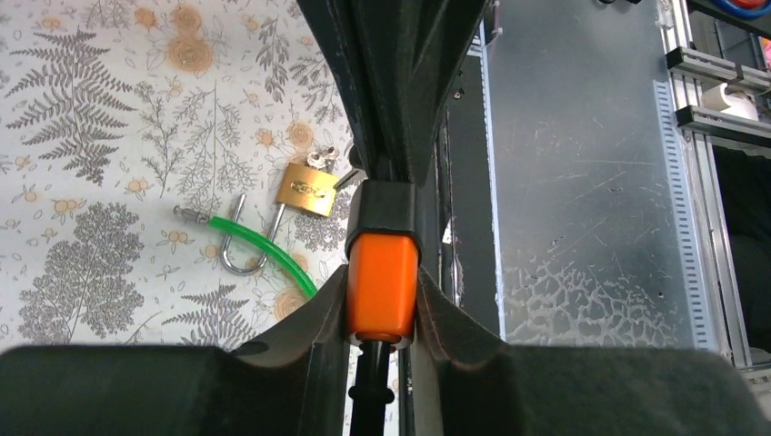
Any idea how wide the boxy brass padlock @ [306, 191] is? About 0.057 m.
How far does the boxy brass padlock @ [306, 191] lie from the point of view of this shot? About 0.411 m.
